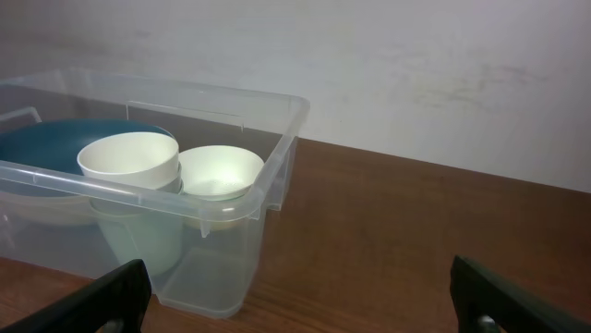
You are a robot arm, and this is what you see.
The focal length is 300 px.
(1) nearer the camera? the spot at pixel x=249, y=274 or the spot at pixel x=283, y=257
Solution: The spot at pixel x=249, y=274
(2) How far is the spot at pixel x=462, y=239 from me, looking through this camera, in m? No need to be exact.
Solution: Around 0.39 meters
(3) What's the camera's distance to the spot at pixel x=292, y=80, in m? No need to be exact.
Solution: Around 0.60 meters
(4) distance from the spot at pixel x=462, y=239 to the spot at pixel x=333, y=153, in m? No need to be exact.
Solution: Around 0.28 meters
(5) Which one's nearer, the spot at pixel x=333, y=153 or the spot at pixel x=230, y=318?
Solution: The spot at pixel x=230, y=318
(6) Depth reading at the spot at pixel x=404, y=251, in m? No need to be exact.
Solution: Around 0.36 meters
